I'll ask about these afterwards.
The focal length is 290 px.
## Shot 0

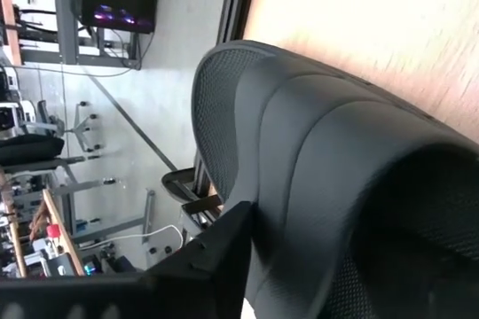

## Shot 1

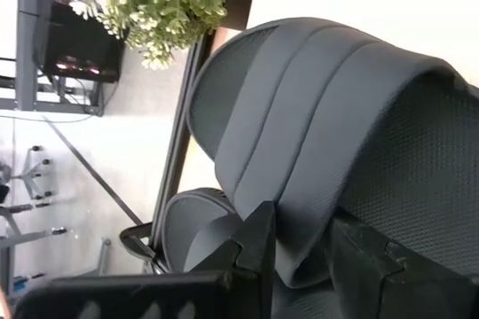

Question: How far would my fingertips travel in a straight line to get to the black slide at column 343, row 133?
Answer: roughly 1.5 in

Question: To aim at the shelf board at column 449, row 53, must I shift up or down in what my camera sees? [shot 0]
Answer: up

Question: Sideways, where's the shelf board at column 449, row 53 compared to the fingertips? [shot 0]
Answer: right: 4.9 in

